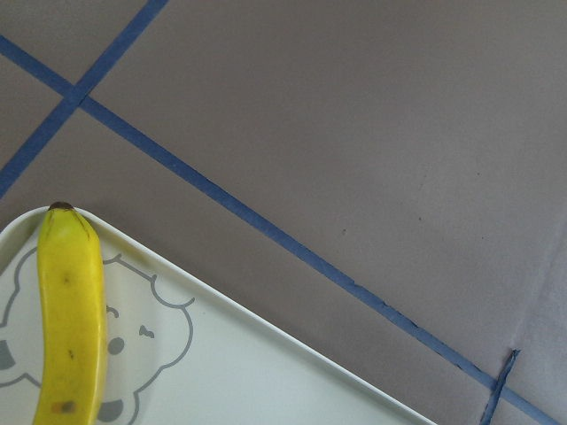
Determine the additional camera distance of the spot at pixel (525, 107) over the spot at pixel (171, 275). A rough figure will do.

It's 5in farther away.

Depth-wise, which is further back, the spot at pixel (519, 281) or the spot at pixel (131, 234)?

I'd go with the spot at pixel (519, 281).

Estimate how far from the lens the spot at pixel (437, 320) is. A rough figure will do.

Roughly 13in from the viewpoint.

